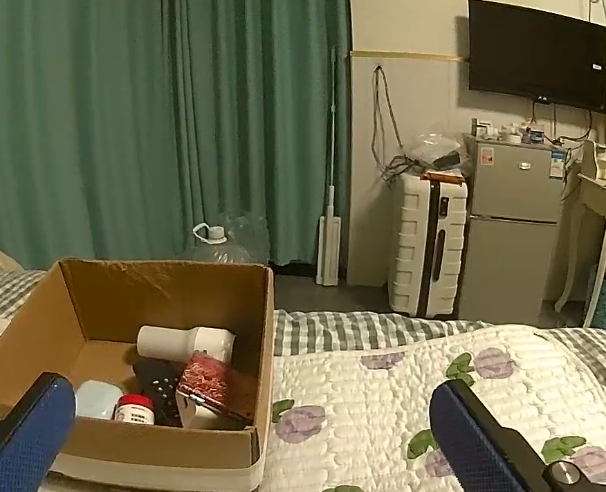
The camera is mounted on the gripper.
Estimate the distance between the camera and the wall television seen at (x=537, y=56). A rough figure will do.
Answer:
Approximately 1.6 m.
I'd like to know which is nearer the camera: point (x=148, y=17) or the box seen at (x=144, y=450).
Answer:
The box seen at (x=144, y=450).
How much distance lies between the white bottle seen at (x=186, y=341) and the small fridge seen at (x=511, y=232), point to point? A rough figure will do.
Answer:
Approximately 1.5 m.
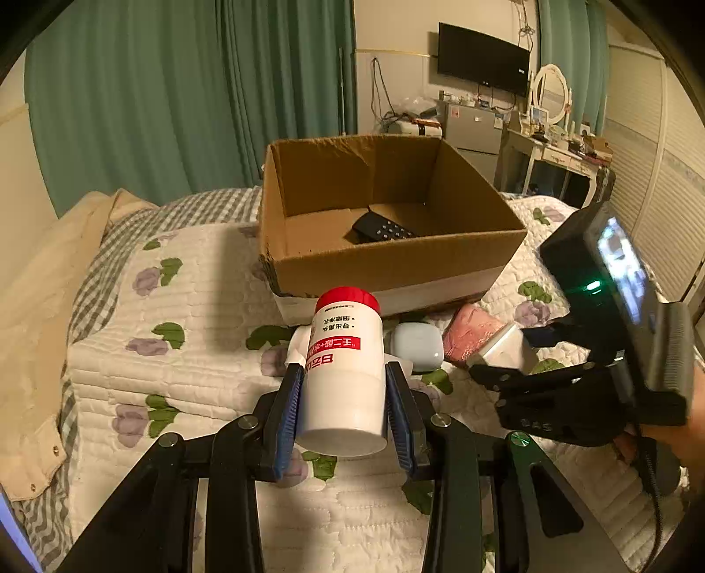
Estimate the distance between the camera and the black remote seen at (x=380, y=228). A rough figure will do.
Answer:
Approximately 0.3 m.
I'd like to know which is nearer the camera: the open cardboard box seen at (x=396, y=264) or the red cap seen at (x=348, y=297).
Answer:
The red cap.
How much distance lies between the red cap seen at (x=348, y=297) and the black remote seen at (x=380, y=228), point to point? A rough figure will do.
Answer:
Approximately 0.2 m.
